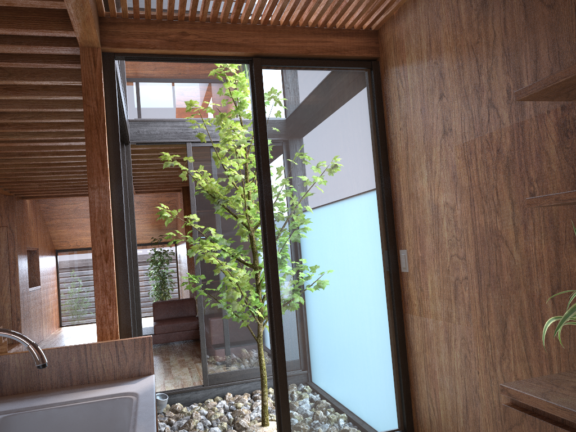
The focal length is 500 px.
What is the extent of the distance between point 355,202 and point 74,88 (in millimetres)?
1959

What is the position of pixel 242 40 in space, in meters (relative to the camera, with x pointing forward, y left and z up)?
(2.74, 0.30, 0.98)

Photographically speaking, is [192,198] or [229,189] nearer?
[229,189]

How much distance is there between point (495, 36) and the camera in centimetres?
200

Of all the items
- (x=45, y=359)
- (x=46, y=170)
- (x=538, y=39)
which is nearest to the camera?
(x=45, y=359)

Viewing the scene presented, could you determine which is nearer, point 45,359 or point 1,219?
point 45,359

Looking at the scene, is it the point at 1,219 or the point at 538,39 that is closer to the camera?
the point at 538,39

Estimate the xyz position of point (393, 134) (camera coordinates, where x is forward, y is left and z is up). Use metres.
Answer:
(2.87, -0.56, 0.49)

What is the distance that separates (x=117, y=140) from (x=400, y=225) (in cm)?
161

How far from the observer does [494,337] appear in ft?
7.00

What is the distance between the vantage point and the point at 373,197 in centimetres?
292

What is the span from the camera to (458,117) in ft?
7.46

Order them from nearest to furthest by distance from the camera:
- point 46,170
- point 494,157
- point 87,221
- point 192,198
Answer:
point 494,157 → point 192,198 → point 46,170 → point 87,221

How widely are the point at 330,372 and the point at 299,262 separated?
632mm

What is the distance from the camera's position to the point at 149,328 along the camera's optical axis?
293 inches

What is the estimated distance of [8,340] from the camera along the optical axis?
7084 millimetres

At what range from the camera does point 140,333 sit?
4.44 meters

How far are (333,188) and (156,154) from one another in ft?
10.4

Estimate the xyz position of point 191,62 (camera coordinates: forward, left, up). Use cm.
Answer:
(273, 57, 86)

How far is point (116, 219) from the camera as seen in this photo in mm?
2537

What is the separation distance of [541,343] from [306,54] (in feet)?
6.27

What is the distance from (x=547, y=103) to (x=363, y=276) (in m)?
1.42

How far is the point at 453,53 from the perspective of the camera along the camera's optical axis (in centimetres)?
228
